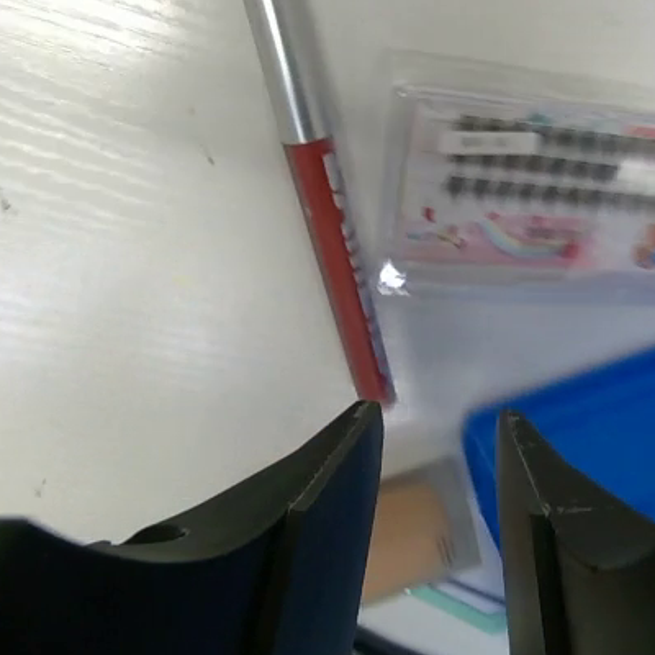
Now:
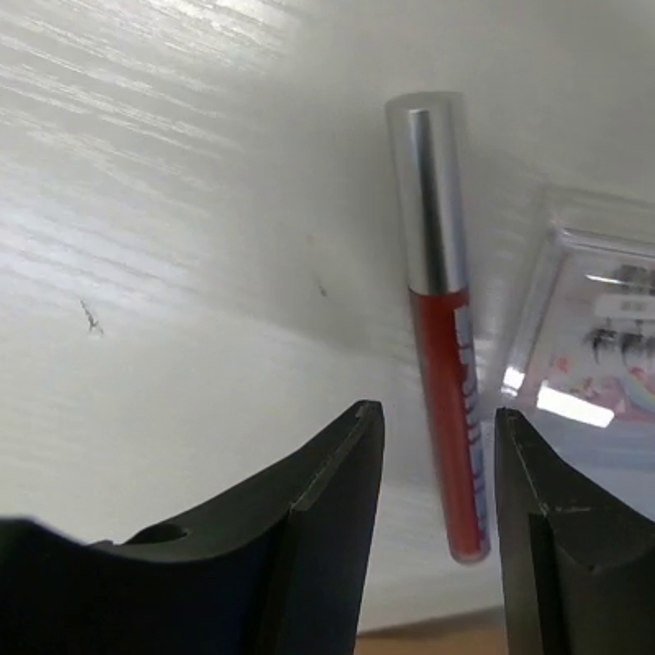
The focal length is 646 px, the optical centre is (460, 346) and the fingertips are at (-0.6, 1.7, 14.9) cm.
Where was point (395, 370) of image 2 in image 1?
[283, 224]
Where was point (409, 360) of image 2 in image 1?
[293, 215]
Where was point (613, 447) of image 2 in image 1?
[488, 294]
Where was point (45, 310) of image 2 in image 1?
out of view
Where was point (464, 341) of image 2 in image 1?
[336, 186]
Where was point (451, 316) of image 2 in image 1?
[321, 163]
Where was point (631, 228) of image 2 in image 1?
[463, 83]
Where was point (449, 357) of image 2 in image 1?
[326, 203]
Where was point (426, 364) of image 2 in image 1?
[308, 213]
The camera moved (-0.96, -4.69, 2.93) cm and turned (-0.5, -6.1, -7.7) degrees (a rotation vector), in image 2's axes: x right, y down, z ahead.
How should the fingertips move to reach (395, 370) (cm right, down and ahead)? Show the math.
Match in image 1: (283, 224)
Lens distortion: small
Without the rotation = (283, 224) rotated by (0.5, 6.1, 7.7) degrees = (372, 203)
Parallax in y = 203 - 370 = -167 px
Pixels from centre = 203 - 346 = -143 px
Depth = (focal length * move down - pixels from centre * move ahead) / parallax = (646 * (-4.69) - (-143) * 2.93) / (-167) = (-3029.74 - (-418.99)) / (-167) = -2610.75 / (-167) = 15.6 cm
Right of the camera = (x - centre x) * depth / focal length = (395 - 460) * 15.6 / 646 = -1.6 cm
Down from the camera = (y - centre y) * depth / focal length = (370 - 346) * 15.6 / 646 = 0.6 cm
From the fingertips = (right, down, depth) - fingertips = (-1.6, 0.6, 15.6) - (-0.6, 1.7, 14.9) = (-1.0, -1.1, 0.7) cm
Between the fingers? maybe
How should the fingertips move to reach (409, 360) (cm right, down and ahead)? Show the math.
Match in image 1: (293, 215)
Lens distortion: small
Without the rotation = (293, 215) rotated by (0.5, 6.1, 7.7) degrees = (383, 196)
Parallax in y = 196 - 360 = -164 px
Pixels from centre = 196 - 346 = -150 px
Depth = (focal length * move down - pixels from centre * move ahead) / parallax = (646 * (-4.69) - (-150) * 2.93) / (-164) = (-3029.74 - (-439.5)) / (-164) = -2590.24 / (-164) = 15.8 cm
Right of the camera = (x - centre x) * depth / focal length = (409 - 460) * 15.8 / 646 = -1.2 cm
Down from the camera = (y - centre y) * depth / focal length = (360 - 346) * 15.8 / 646 = 0.3 cm
From the fingertips = (right, down, depth) - fingertips = (-1.2, 0.3, 15.8) - (-0.6, 1.7, 14.9) = (-0.6, -1.4, 0.9) cm
Between the fingers? no
